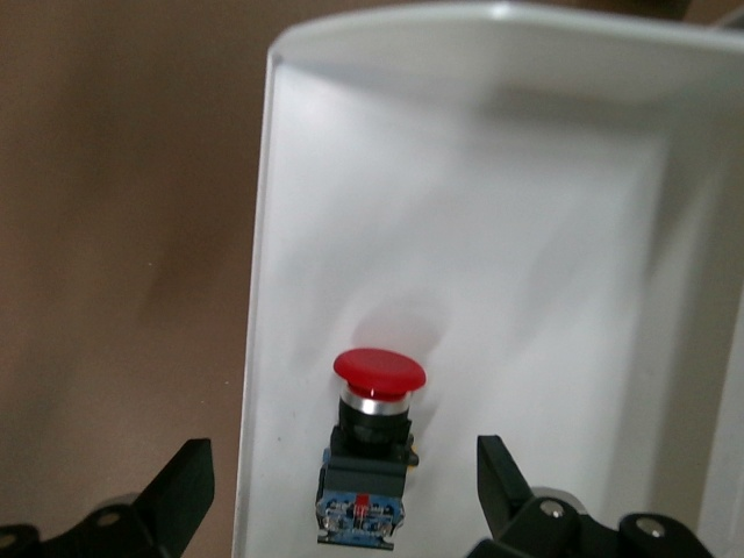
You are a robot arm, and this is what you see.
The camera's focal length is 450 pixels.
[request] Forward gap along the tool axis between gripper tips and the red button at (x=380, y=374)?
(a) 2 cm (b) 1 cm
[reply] a
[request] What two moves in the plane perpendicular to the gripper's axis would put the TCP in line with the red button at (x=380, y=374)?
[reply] 1 cm right, 2 cm up.
